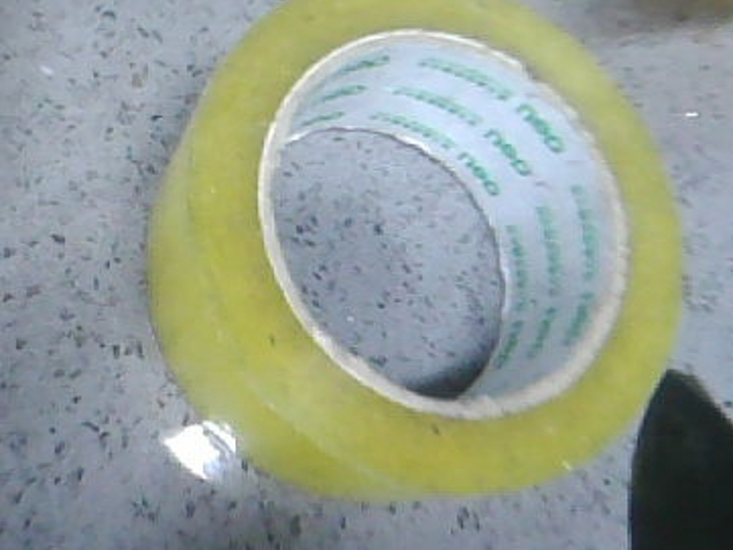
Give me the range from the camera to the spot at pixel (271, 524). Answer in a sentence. It's roughly 22.1 cm from the lens.
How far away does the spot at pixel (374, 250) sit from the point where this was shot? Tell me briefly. About 25.2 cm.
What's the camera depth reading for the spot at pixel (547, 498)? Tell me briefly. About 24.9 cm.
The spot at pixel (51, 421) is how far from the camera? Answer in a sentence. That's 21.1 cm.
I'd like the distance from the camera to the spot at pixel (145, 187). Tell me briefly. Close to 23.2 cm.
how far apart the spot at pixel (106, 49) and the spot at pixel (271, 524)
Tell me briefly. Straight line: 11.9 cm.
